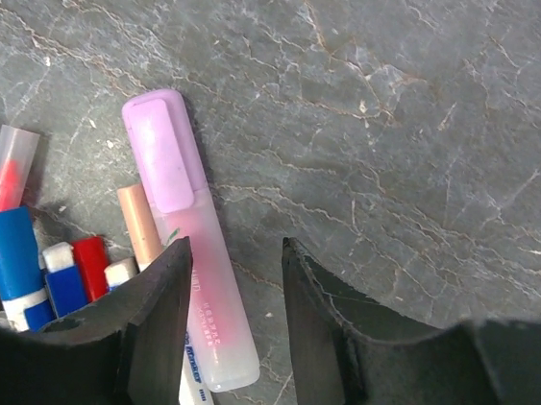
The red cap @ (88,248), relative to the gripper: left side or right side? Left.
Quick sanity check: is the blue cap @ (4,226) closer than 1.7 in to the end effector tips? no
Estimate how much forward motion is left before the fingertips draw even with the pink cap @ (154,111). 1.4 in in the pointing direction.
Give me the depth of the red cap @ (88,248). That's 6.3 in.
